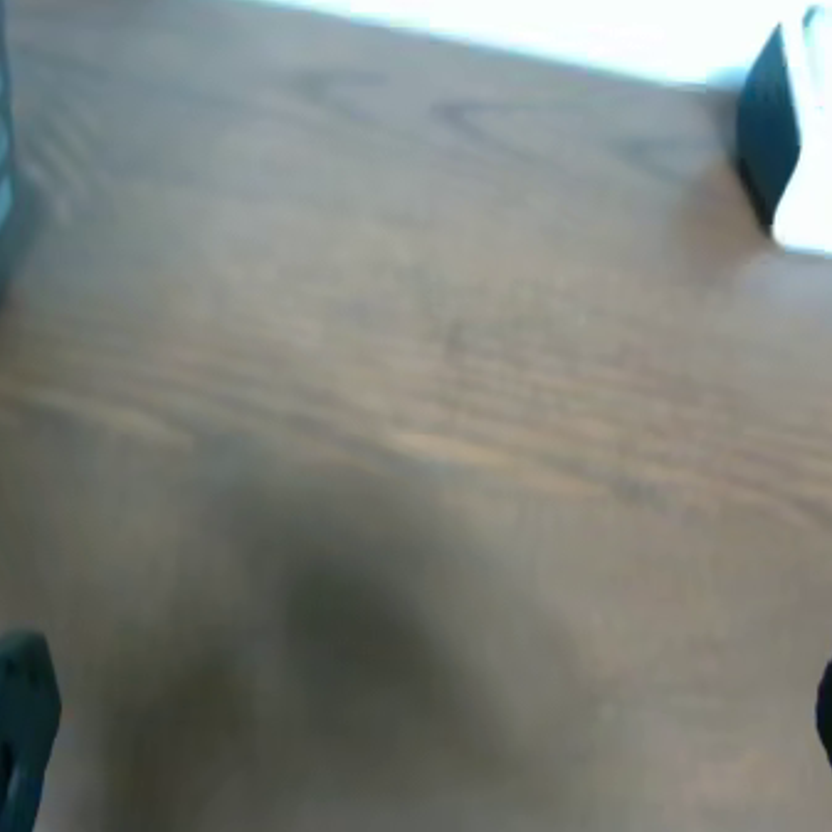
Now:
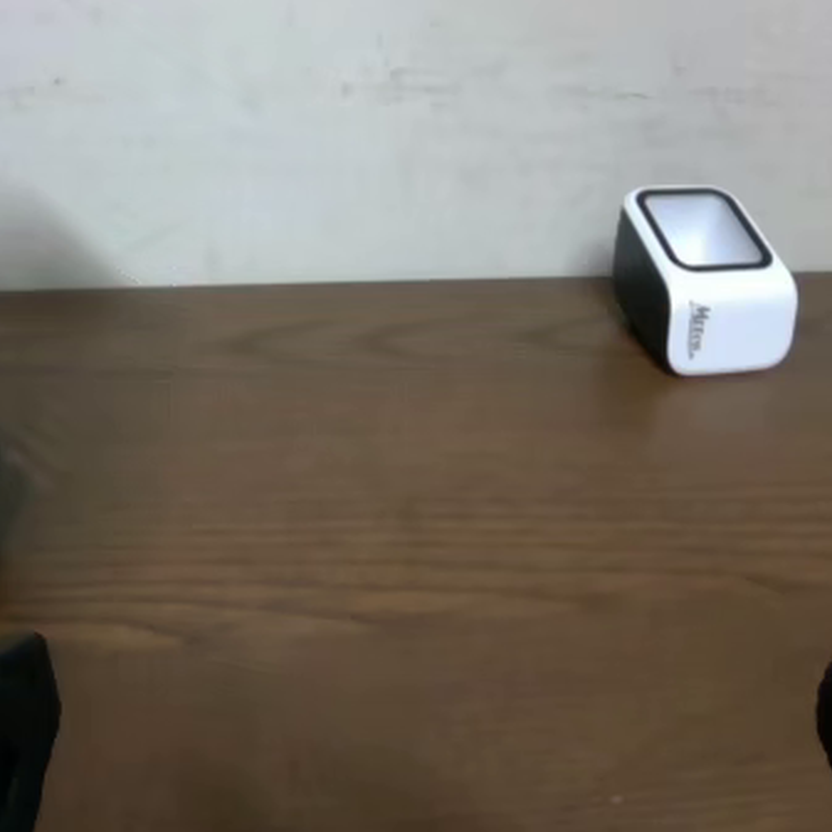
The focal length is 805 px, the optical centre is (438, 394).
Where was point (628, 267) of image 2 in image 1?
[761, 92]
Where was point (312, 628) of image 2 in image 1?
[335, 455]
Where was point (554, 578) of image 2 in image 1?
[596, 455]
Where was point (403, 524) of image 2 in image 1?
[449, 354]
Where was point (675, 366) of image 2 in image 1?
[779, 233]
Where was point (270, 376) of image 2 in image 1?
[330, 133]
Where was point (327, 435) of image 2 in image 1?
[383, 224]
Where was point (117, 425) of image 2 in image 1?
[151, 157]
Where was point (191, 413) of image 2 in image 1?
[236, 161]
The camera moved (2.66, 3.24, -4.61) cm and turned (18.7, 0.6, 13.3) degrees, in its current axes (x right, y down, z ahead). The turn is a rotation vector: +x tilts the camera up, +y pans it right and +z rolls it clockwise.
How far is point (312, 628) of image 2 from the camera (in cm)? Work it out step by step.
Match in image 1: (335, 455)
Lens distortion: small
Corrected for the turn = (335, 455) rotated by (-18.7, -0.6, -13.3) degrees = (368, 760)
Shift in y = 760 - 628 = 132 px
Pixels from centre = 760 - 394 = 366 px
Depth = (focal length * move down - pixels from centre * move ahead) / shift = (805 * 3.24 - 366 * (-4.61)) / 132 = (2608.2 - (-1687.26)) / 132 = 4295.46 / 132 = 32.5 cm
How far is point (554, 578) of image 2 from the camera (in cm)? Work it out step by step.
Match in image 1: (596, 455)
Lens distortion: small
Corrected for the turn = (596, 455) rotated by (-18.7, -0.6, -13.3) degrees = (641, 691)
Shift in y = 691 - 578 = 113 px
Pixels from centre = 691 - 394 = 297 px
Depth = (focal length * move down - pixels from centre * move ahead) / shift = (805 * 3.24 - 297 * (-4.61)) / 113 = (2608.2 - (-1369.17)) / 113 = 3977.37 / 113 = 35.2 cm
